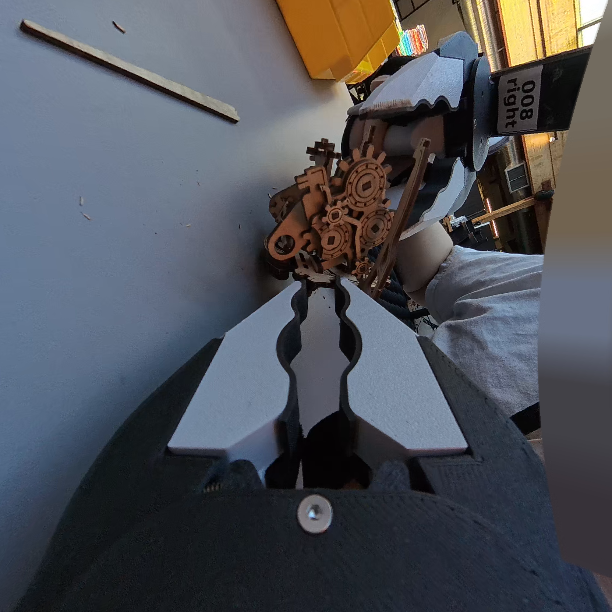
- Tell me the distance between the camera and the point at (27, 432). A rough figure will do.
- The camera is 7 centimetres from the point at (27, 432).
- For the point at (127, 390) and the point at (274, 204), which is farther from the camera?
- The point at (274, 204).
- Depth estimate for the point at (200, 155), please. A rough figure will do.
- Approximately 15 centimetres.
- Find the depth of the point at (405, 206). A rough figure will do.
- It's roughly 14 centimetres from the lens.
